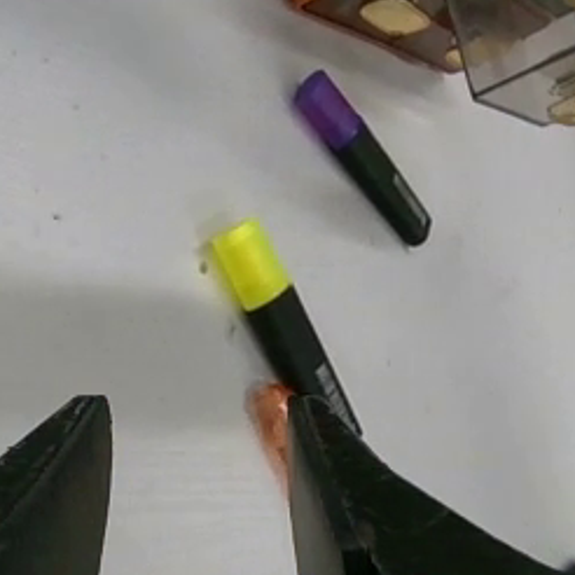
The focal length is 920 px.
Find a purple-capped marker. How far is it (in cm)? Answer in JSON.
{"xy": [323, 104], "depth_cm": 44.0}
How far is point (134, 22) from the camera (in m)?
0.376
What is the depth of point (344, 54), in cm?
49.6
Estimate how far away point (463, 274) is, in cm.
52.3
